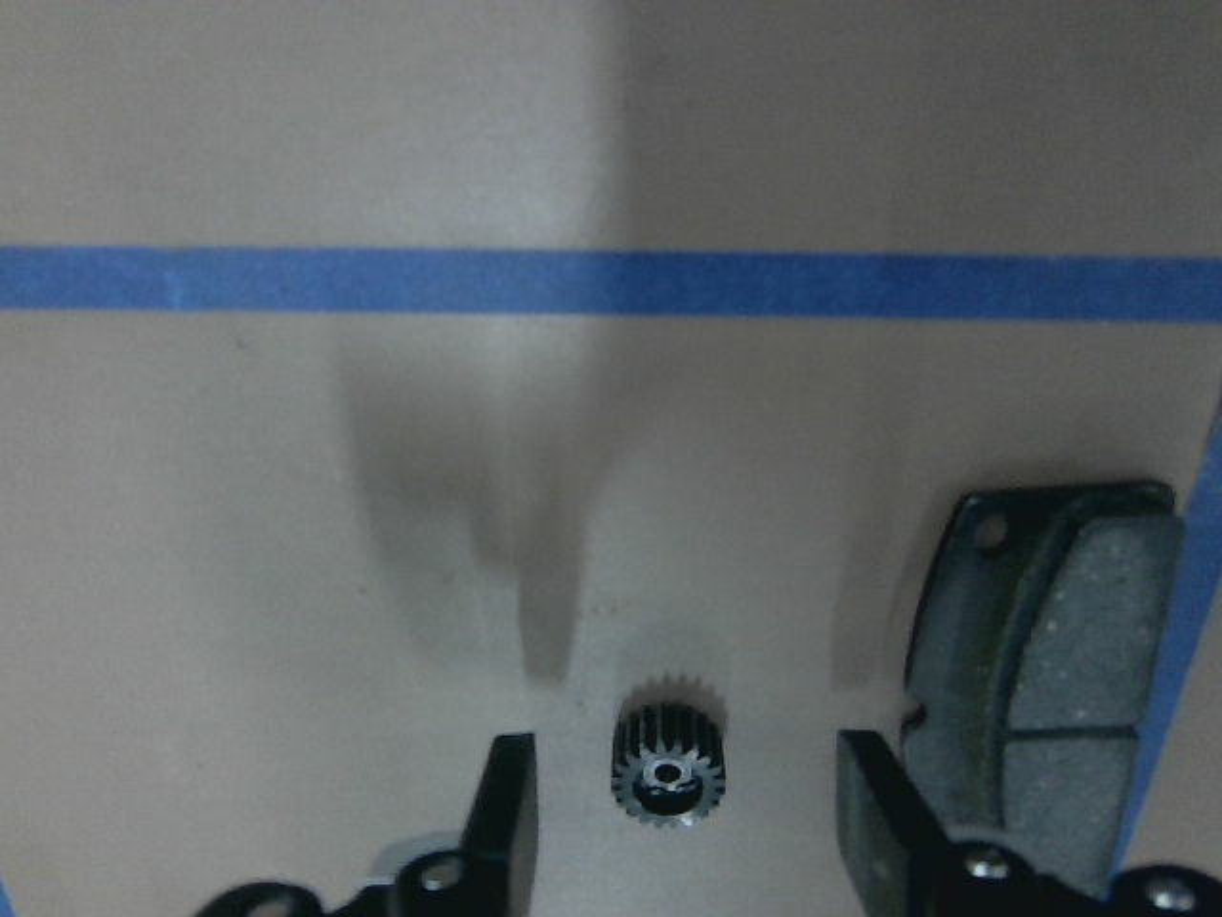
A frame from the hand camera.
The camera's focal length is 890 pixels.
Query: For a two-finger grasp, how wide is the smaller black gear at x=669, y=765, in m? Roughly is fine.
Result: 0.02
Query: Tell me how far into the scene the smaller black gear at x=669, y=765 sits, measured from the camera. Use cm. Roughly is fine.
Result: 17
